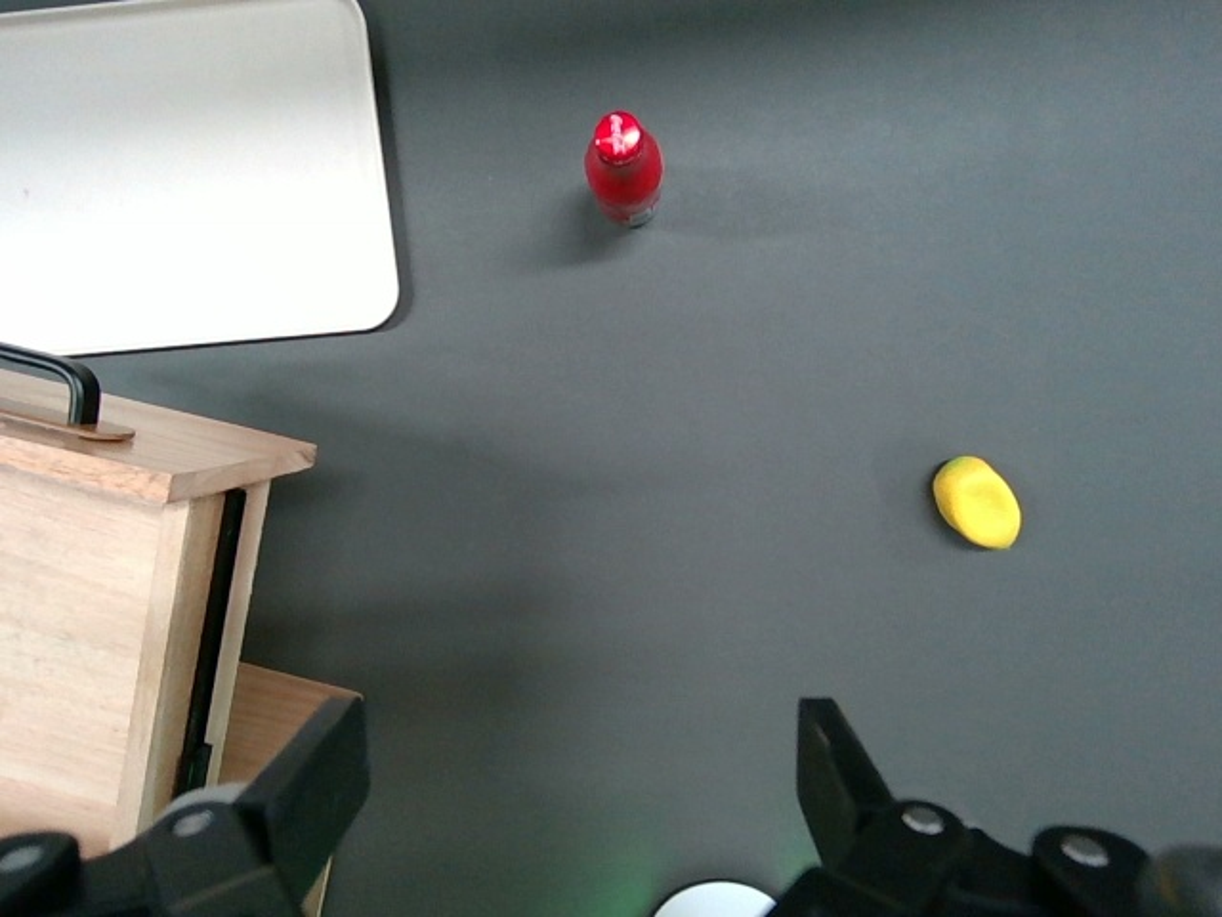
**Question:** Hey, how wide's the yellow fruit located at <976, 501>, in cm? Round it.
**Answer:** 6

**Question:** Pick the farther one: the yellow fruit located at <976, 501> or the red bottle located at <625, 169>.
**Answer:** yellow fruit

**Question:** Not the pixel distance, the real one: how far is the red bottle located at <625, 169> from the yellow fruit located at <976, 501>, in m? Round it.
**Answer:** 0.39

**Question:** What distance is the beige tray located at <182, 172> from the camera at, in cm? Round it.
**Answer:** 61

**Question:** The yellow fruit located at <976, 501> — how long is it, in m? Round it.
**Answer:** 0.08

